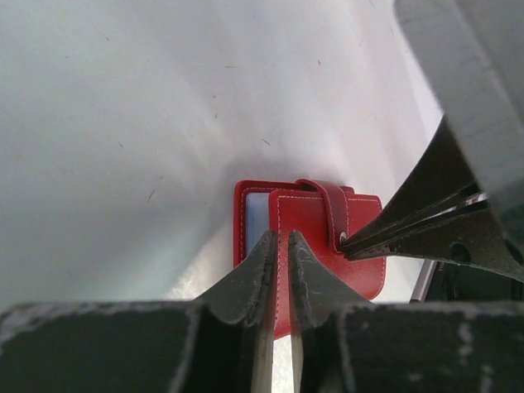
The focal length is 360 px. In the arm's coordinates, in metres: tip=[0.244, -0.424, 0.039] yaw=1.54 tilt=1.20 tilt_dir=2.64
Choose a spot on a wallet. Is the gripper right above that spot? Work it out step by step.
Wallet: pixel (314, 207)
Going straight down, the gripper lands at: (282, 238)
Offset right in the image ≈ 0.029 m
Offset up in the image ≈ 0.014 m
Image right, in the arm's axes = (cos(yaw), sin(yaw)) = (cos(1.54), sin(1.54)) = (0.031, 1.000)
Image up, in the arm's axes = (-sin(yaw), cos(yaw)) = (-1.000, 0.031)
Move = offset right × image right + offset up × image up = 0.029 × (0.031, 1.000) + 0.014 × (-1.000, 0.031) = (-0.013, 0.029) m
Goal = tip + move = (0.244, -0.424) + (-0.013, 0.029) = (0.231, -0.395) m
Distance to move = √((-0.013)² + 0.029²) = 0.032 m
Lined up (within 0.02 m)? 0.032 ≥ 0.02, so no
